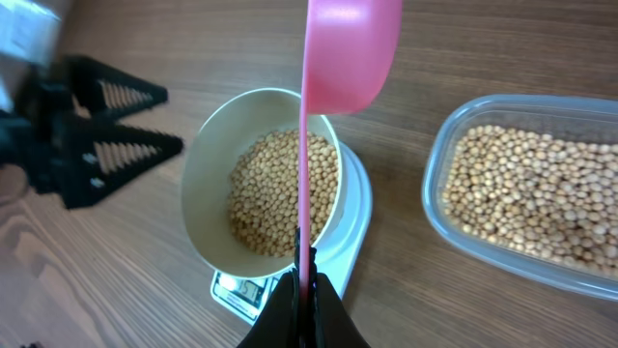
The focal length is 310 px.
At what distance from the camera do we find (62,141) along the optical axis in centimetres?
19.6

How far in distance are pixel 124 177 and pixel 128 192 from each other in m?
0.308

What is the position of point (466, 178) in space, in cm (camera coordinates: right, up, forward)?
(13.2, -0.4, 25.5)

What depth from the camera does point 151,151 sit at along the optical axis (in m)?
0.236

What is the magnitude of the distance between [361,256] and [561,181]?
0.178 m

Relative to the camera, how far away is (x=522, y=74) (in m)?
0.285

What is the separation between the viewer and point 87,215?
53.6 centimetres

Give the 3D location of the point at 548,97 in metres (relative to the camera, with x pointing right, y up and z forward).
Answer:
(0.166, 0.052, 0.211)

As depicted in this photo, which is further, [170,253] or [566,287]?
[170,253]

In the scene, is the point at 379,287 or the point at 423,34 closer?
the point at 379,287

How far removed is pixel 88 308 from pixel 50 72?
1.338 feet

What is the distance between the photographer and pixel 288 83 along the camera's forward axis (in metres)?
0.404

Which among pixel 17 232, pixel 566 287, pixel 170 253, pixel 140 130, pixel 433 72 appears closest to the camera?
pixel 566 287

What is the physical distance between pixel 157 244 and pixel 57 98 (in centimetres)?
26.1

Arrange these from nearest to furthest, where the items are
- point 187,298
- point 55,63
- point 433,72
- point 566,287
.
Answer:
point 566,287 → point 55,63 → point 433,72 → point 187,298

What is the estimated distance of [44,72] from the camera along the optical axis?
230mm

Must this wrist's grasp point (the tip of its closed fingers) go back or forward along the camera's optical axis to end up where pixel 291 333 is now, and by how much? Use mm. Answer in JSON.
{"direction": "back", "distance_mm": 34}

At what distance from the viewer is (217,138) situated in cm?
32.4

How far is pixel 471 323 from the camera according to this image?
26.2cm

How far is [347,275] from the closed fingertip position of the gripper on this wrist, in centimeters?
21.7

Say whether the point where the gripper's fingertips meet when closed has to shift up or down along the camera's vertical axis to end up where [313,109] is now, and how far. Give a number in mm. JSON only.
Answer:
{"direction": "up", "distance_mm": 59}

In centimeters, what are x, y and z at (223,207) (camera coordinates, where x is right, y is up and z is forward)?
(-8.8, -3.6, 33.5)

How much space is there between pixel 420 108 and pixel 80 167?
11.76 inches

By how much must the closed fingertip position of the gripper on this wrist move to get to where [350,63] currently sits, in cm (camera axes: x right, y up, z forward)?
(1.5, 7.1, 0.8)

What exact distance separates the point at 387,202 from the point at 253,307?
18.2 centimetres

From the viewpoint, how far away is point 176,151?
243 mm

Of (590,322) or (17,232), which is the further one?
(17,232)
